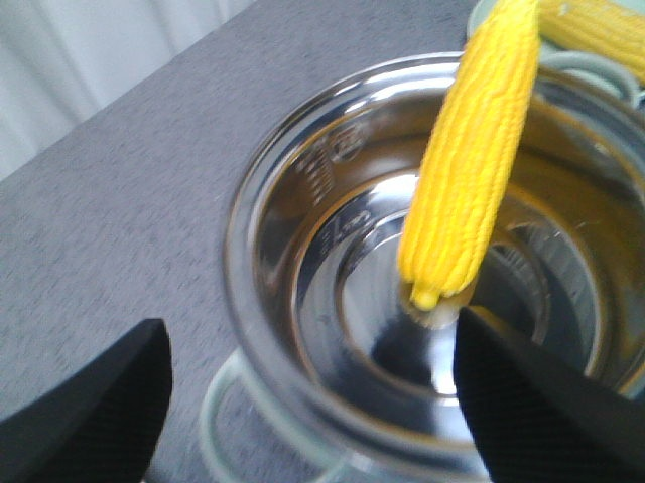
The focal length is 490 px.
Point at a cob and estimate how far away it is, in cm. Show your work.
Position in the image: (471, 150)
Edge pixels: (430, 140), (511, 163)
Size in pixels = sqrt((511 - 430)^2 + (163 - 140)^2) = 84 px
Actual size: about 4.5 cm
Depth = focal length * actual size / size in pixels = 490 * 4.5 / 84 = 26.2 cm
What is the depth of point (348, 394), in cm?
29.3
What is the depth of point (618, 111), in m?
0.270
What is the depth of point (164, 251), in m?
0.428
